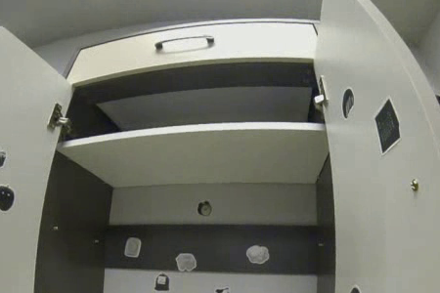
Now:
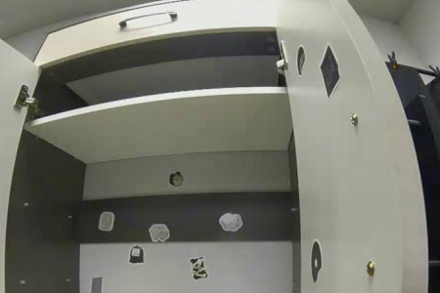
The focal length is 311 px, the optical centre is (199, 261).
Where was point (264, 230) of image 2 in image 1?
[290, 264]
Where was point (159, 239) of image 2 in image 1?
[186, 269]
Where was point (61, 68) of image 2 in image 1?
[94, 88]
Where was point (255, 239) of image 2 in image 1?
[281, 272]
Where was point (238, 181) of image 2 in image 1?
[266, 213]
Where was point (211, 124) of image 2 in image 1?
[245, 156]
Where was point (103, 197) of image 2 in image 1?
[130, 223]
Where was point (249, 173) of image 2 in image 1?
[278, 206]
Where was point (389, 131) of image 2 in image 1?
out of view
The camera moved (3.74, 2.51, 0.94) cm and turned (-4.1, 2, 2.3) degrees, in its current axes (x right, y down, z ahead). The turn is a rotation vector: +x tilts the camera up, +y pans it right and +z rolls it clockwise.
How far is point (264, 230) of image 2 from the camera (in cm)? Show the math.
Match in image 1: (290, 264)
Lens distortion: too large to triangulate
Estimated depth ≈ 69.5 cm
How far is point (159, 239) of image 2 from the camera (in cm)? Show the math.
Match in image 1: (186, 269)
Lens distortion: small
With the camera's turn undone = (186, 269) rotated by (4.1, -2, -2.3) degrees = (175, 247)
Disparity in x = 175 - 159 = 16 px
Pixels from centre = 175 - 199 = -24 px
Depth = (focal length * move right - pixels from centre * move ahead) / disparity = (311 * 3.74 - (-24) * 0.94) / 16 = (1163.14 - (-22.56)) / 16 = 1185.7 / 16 = 74.1 cm
